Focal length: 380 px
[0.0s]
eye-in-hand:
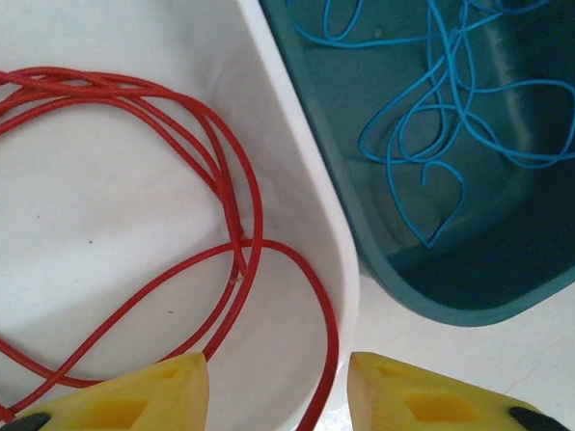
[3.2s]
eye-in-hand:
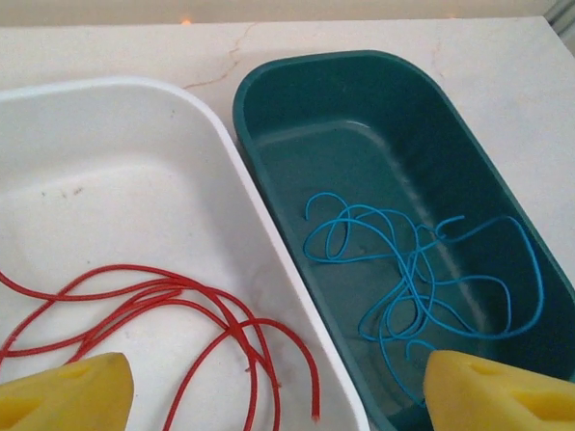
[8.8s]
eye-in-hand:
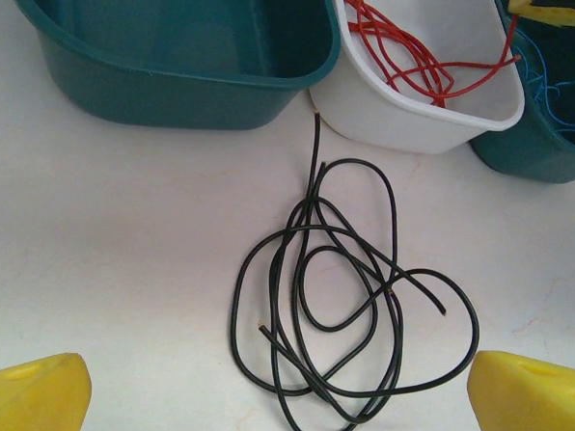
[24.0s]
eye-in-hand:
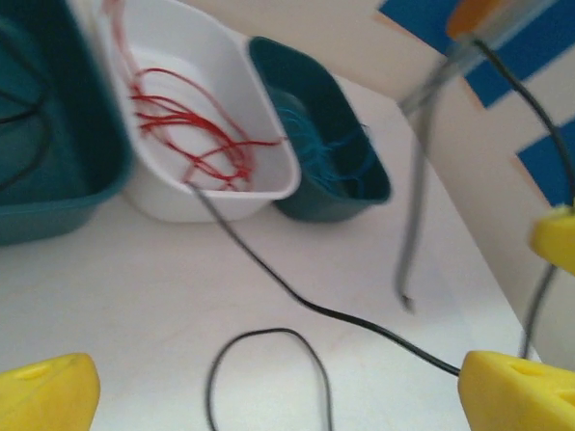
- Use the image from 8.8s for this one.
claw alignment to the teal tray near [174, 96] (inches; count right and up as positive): [-2, 2]
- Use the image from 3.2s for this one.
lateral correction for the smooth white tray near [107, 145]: left
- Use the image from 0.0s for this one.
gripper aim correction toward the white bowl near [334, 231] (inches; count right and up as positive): [1, 1]
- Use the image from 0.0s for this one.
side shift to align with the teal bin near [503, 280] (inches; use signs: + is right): 3
